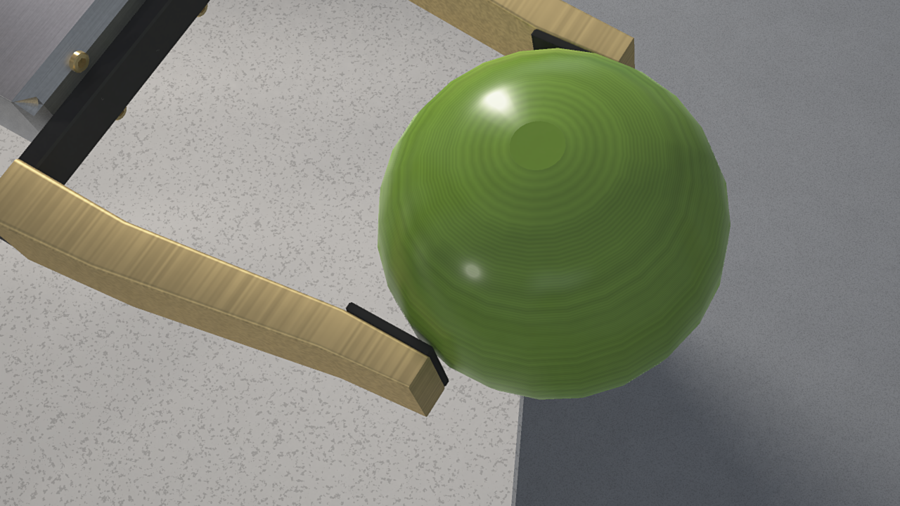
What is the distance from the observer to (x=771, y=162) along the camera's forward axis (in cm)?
146.7

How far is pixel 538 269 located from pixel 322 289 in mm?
413

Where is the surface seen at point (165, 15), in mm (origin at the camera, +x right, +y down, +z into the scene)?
(-67, -56, 274)

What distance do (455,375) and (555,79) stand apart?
1.241 ft

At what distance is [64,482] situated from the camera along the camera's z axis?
548 mm

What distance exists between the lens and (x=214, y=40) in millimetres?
704

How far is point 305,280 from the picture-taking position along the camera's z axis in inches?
24.03

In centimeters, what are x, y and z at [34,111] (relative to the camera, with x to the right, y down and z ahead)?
(-9.3, -3.2, 26.0)

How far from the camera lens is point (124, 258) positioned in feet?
0.787

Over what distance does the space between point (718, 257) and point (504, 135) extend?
1.87 inches

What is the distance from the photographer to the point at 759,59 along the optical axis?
1.563m

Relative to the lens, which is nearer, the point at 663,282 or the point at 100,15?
the point at 663,282

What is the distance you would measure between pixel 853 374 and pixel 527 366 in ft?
3.871

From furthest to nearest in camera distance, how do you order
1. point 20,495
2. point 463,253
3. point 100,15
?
1. point 20,495
2. point 100,15
3. point 463,253

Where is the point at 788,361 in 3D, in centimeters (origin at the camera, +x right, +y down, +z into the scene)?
(38.3, 12.3, 131.1)

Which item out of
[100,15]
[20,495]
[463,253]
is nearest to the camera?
[463,253]

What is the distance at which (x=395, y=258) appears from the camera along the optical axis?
0.722 feet

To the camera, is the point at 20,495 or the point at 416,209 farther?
the point at 20,495

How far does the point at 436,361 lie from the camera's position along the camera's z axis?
0.228m

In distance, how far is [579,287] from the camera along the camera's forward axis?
0.203 meters

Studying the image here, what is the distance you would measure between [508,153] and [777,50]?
1457 mm

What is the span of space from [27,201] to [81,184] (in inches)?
16.25

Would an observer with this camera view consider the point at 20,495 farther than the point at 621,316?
Yes
